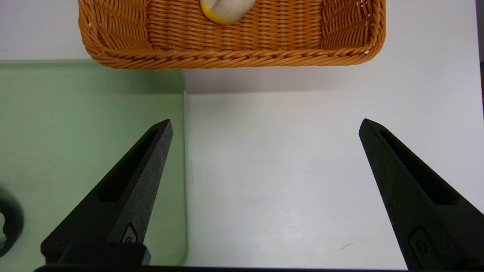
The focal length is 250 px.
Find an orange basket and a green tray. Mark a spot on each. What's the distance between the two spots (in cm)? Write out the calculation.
Orange basket: pixel (143, 34), depth ≈ 29.6 cm
Green tray: pixel (81, 107), depth ≈ 30.8 cm
Offset across the image ≈ 12.1 cm
Depth offset = 30.8 - 29.6 = 1.2 cm
Straight-line distance = √(offset across the image² + depth offset²) = √(12.1² + 1.2²) = 12.2 cm
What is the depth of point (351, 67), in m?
0.334
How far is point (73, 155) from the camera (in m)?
0.304
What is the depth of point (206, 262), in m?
0.307
